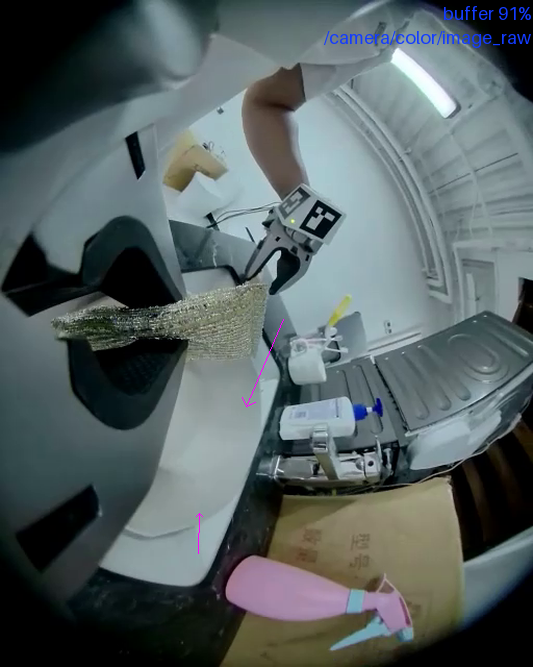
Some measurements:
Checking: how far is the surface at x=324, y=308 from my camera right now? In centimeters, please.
Approx. 211.8 cm
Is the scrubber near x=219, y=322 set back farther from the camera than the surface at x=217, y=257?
No
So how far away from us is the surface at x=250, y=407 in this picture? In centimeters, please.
Approx. 28.1 cm
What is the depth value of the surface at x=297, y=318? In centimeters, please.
Approx. 226.6 cm
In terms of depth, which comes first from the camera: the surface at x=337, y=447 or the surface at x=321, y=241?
The surface at x=321, y=241
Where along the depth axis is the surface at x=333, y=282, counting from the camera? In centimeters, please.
Approx. 196.6 cm
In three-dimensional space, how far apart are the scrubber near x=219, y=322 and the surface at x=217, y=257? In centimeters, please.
Approx. 24.4 cm
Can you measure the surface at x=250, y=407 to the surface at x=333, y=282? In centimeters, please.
Approx. 208.6 cm
